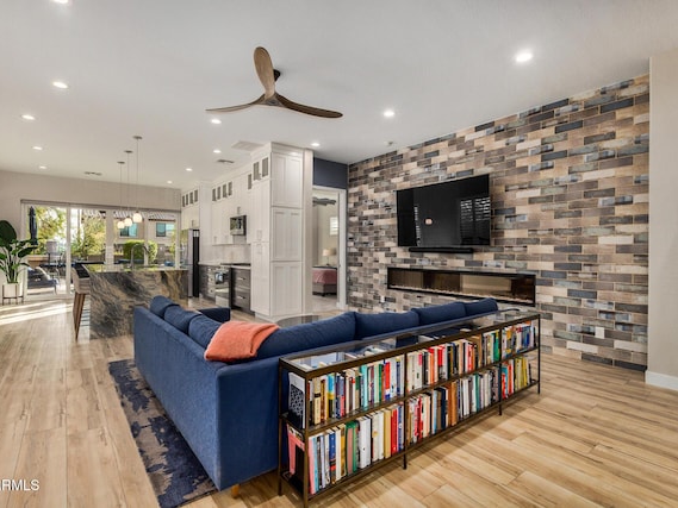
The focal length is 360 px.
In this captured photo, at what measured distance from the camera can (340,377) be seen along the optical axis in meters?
1.72

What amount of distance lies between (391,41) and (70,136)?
5047 mm

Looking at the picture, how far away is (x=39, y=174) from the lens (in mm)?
8064

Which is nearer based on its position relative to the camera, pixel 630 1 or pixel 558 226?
pixel 630 1

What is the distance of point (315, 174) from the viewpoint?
6.67 meters

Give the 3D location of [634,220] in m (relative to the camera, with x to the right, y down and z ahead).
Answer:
(2.93, -0.33, 3.57)

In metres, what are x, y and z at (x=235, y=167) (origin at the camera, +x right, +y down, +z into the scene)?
(-2.13, -1.78, 7.29)

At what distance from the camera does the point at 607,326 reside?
374cm

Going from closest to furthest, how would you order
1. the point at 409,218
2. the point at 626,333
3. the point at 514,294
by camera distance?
the point at 626,333
the point at 514,294
the point at 409,218

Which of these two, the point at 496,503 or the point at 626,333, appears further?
the point at 626,333

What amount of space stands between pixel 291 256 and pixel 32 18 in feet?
13.4

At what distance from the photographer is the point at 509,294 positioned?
463cm

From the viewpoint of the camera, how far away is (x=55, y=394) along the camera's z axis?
2901 mm

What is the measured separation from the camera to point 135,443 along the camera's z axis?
2188 millimetres

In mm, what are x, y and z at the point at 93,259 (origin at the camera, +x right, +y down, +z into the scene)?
(-6129, 148, 8852)

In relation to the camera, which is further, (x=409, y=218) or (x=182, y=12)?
(x=409, y=218)

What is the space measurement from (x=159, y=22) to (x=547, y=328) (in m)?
4.87

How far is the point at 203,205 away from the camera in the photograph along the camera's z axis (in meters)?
8.66

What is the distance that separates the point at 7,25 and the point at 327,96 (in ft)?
8.89

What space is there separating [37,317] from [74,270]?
1593mm

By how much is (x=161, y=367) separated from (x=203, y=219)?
22.0ft

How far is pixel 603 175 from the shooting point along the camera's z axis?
3.78 meters

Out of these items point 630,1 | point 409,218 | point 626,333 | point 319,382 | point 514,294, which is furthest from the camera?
point 409,218
